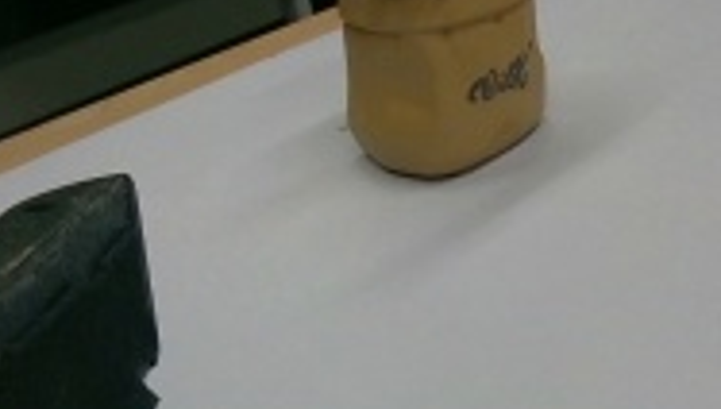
Is the distance from the camera to the point at column 90, row 144 smaller than the distance from the camera to the point at column 514, row 140?
Answer:
nope
What's the distance from my viewpoint to the point at column 406, row 206?
Answer:
12.7in
Give the depth of the point at column 618, row 372 relative to the camera.
Answer:
8.7in
What's the distance to the point at column 387, row 40 from the camera position?
Answer:
12.3in
Would you say the point at column 260, row 63 or the point at column 476, row 40 is farther from the camera?
Answer:
the point at column 260, row 63
Quick check: how far is the point at column 260, row 63 from the point at column 476, row 40?
Answer:
8.3in
